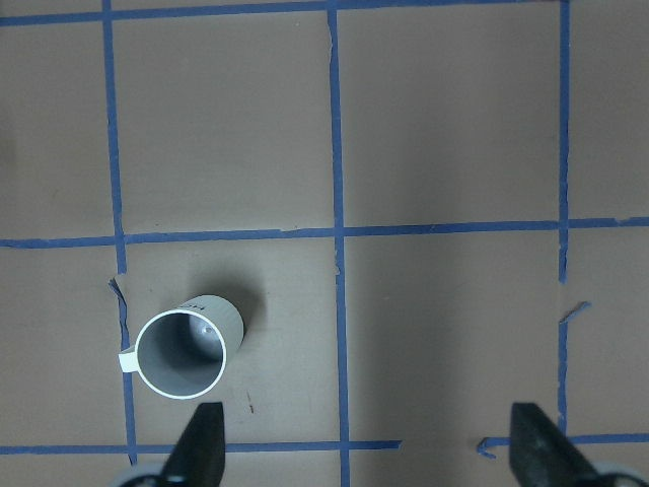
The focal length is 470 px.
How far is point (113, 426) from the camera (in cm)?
53.1
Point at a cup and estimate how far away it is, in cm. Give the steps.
Pixel: (181, 352)
Endpoints: (151, 387), (227, 301)
Apparent span = sqrt((227 - 151)^2 + (387 - 301)^2) = 115 px
Real span ≈ 11.3 cm
Distance = focal length * real span / apparent span = 470 * 11.3 / 115 = 46.2 cm
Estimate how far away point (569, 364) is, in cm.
51.3
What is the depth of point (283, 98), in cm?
49.9
